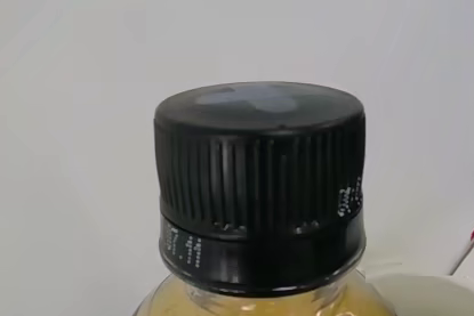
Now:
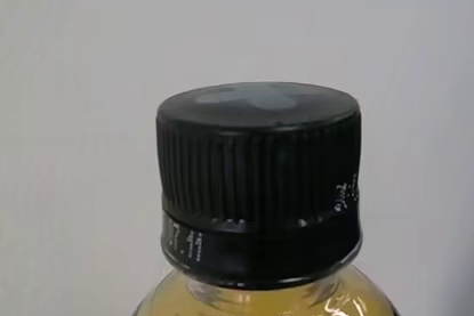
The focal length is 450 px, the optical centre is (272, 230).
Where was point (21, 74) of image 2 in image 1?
[256, 14]
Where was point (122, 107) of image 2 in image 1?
[304, 27]
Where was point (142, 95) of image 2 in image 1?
[313, 16]
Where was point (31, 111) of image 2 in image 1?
[261, 36]
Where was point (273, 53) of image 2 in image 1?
out of view
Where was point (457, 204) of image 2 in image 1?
out of view
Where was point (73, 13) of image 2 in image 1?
out of view
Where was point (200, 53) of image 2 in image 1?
out of view
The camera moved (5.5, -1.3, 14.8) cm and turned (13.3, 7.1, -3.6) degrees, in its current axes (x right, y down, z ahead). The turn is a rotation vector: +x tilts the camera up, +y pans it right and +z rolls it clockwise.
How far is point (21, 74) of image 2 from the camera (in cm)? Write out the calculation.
Match in image 1: (256, 14)
Lens distortion: small
Without the rotation = (256, 14) rotated by (-13.3, -7.1, 3.6) degrees = (212, 128)
Disparity in x = 212 − 21 = 191 px
Pixels from centre = 212 − 272 = -60 px
Depth = (focal length × move right − pixels from centre × move ahead) / disparity = (450 × 5.5 − (-60) × 14.8) / 191 = (2475 − (-888)) / 191 = 3363 / 191 = 17.6 cm
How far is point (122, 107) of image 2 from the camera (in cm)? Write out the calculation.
Match in image 1: (304, 27)
Lens distortion: small
Without the rotation = (304, 27) rotated by (-13.3, -7.1, 3.6) degrees = (256, 144)
Disparity in x = 256 − 122 = 134 px
Pixels from centre = 256 − 272 = -16 px
Depth = (focal length × move right − pixels from centre × move ahead) / disparity = (450 × 5.5 − (-16) × 14.8) / 134 = (2475 − (-236.8)) / 134 = 2711.8 / 134 = 20.2 cm
